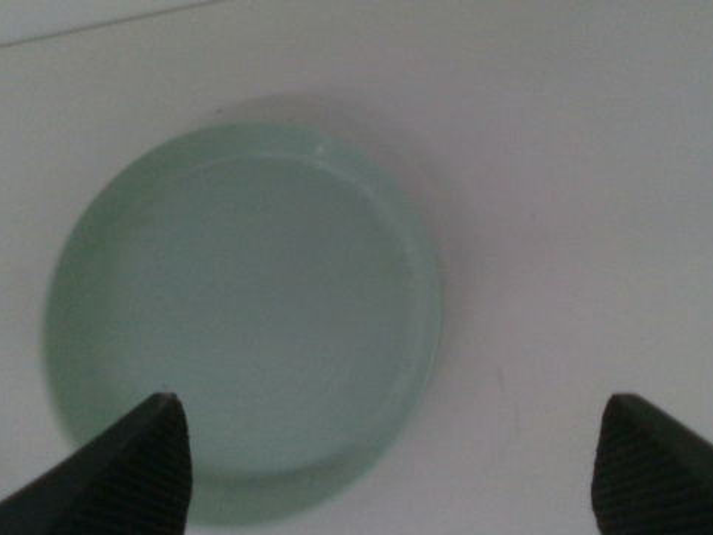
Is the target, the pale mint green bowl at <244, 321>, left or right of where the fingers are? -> left
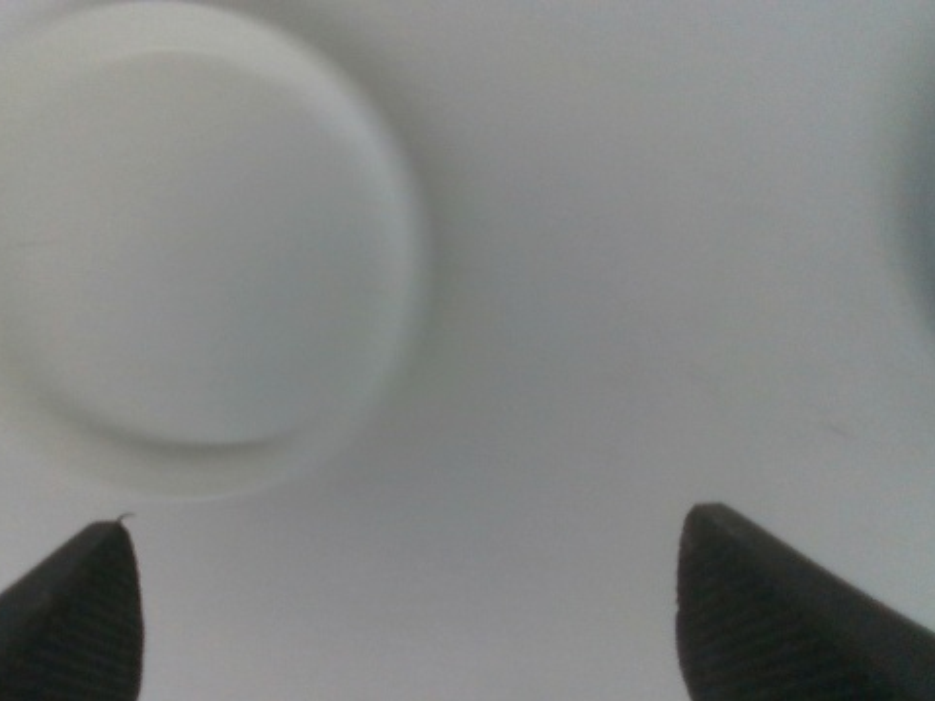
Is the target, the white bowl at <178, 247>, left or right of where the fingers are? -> left
